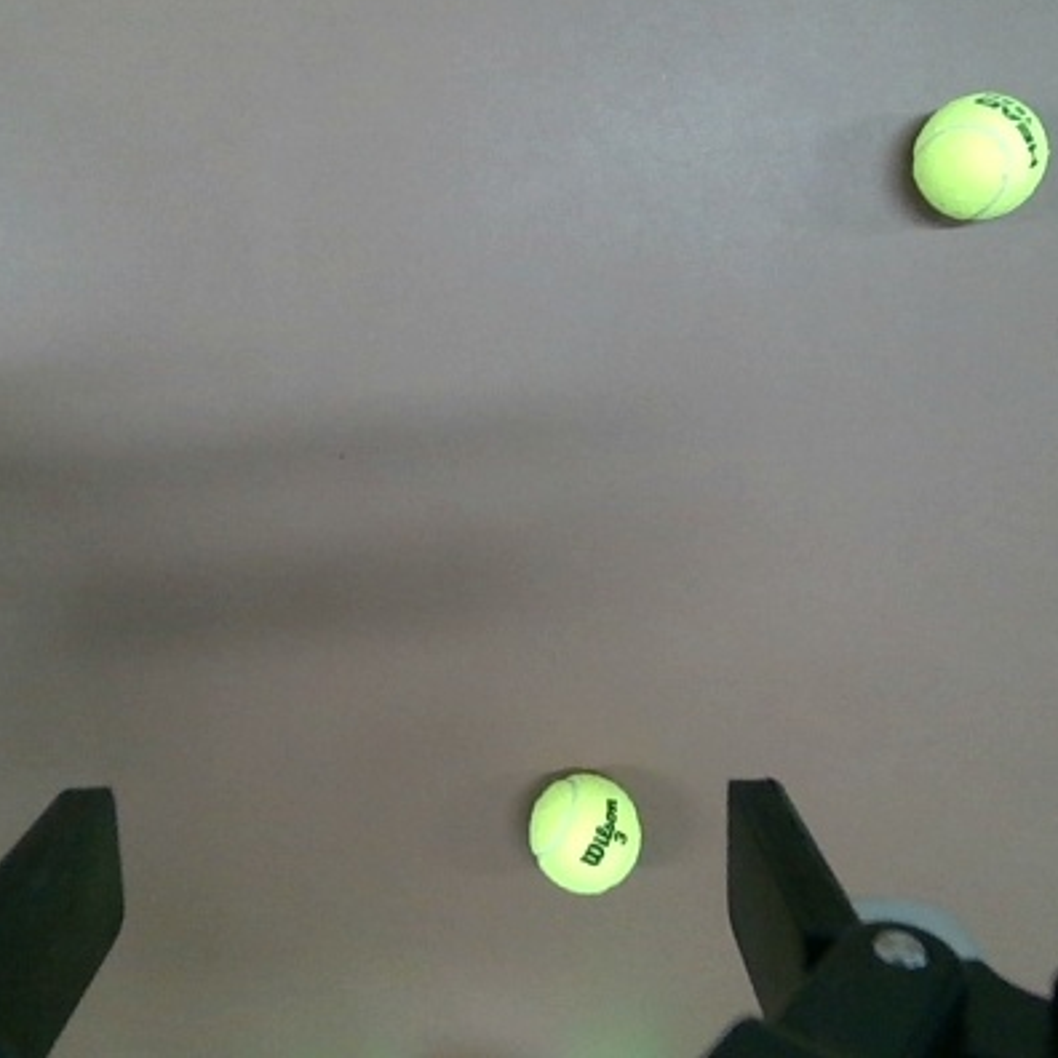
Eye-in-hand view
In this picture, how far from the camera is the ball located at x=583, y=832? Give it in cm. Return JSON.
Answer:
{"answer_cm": 61.7}
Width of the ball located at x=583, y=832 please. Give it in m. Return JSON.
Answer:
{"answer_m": 0.070}
